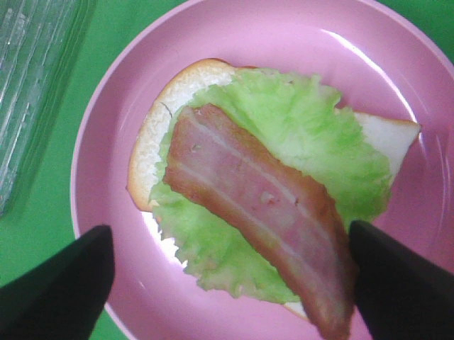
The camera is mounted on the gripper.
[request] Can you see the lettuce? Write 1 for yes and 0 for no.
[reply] 1
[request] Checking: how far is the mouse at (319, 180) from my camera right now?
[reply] I can't see the mouse here.
